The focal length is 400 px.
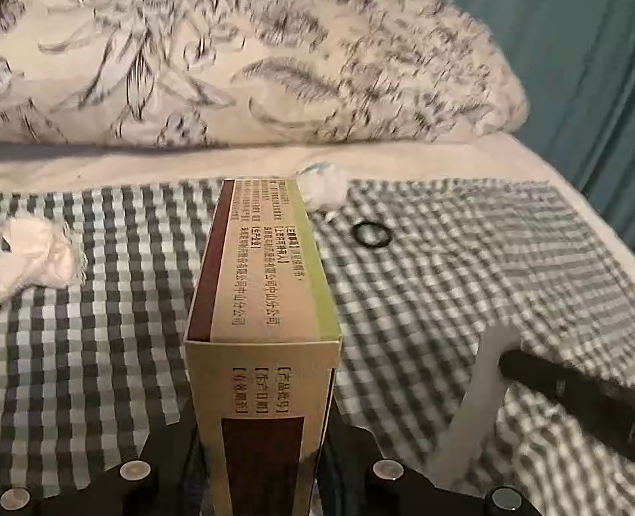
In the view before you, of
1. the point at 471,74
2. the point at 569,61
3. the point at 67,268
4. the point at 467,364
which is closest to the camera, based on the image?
the point at 67,268

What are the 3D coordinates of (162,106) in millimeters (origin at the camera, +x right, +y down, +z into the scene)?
(-149, -155, 363)

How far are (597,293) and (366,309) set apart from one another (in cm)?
33.7

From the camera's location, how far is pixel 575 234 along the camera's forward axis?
0.50m

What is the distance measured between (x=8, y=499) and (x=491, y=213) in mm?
513

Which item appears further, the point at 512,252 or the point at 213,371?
the point at 512,252

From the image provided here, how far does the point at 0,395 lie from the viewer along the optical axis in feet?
0.59

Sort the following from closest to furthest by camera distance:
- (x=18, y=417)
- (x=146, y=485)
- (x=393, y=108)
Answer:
(x=146, y=485)
(x=18, y=417)
(x=393, y=108)

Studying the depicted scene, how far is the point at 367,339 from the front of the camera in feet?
0.96

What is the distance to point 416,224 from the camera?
0.42m

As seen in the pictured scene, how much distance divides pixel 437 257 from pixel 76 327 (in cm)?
32.3

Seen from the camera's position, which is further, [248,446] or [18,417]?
[18,417]

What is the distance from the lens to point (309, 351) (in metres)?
0.07

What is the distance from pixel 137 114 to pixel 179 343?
0.24 metres

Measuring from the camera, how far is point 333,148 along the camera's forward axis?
19.85 inches

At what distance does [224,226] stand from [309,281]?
0.04 m

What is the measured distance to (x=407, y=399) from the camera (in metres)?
0.26

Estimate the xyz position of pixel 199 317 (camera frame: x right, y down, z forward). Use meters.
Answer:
(-0.023, 0.012, 0.076)

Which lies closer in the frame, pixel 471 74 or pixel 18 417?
pixel 18 417

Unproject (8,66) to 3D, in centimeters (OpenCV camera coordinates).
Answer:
(-27.4, -18.9, 26.1)

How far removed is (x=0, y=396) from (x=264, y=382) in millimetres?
219

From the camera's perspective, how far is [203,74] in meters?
0.37

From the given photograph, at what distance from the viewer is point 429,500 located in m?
0.07
